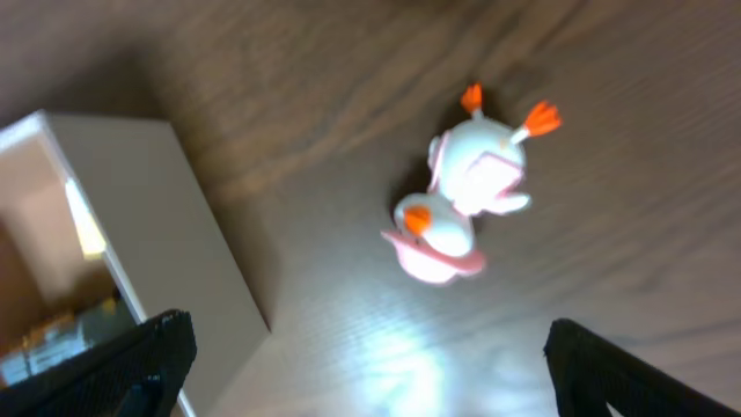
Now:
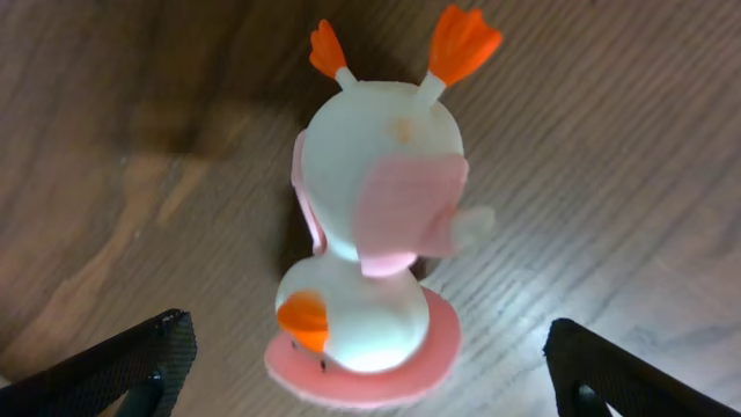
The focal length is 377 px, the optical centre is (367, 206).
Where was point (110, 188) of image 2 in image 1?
[324, 121]
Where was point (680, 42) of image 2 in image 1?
[652, 162]
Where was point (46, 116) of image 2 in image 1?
[312, 73]
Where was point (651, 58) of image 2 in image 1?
[635, 165]
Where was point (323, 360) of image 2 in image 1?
[418, 240]
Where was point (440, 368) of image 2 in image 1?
[472, 267]
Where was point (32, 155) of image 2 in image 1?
[293, 89]
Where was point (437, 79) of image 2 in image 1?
[525, 130]
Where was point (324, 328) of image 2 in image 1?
[428, 221]
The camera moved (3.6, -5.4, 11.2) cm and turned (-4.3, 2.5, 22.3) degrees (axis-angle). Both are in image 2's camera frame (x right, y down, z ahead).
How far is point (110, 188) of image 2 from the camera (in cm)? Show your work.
In image 1: (324, 121)
Lens distortion: small
Corrected for the turn = (324, 121) rotated by (4.3, -2.5, -22.3) degrees = (271, 117)
Disparity in x = 271 - 110 = 161 px
Pixels from centre = 271 - 367 = -96 px
Depth = (focal length × move right - pixels from centre × move ahead) / disparity = (377 × 3.6 - (-96) × 11.2) / 161 = (1357.2 - (-1075.2)) / 161 = 2432.4 / 161 = 15.1 cm
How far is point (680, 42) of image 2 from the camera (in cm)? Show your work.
In image 1: (652, 162)
Lens distortion: small
Corrected for the turn = (652, 162) rotated by (4.3, -2.5, -22.3) degrees = (591, 34)
Disparity in x = 591 - 680 = -89 px
Pixels from centre = 591 - 367 = 224 px
Depth = (focal length × move right - pixels from centre × move ahead) / disparity = (377 × 3.6 - 224 × 11.2) / (-89) = (1357.2 - 2508.8) / (-89) = -1151.6 / (-89) = 12.9 cm
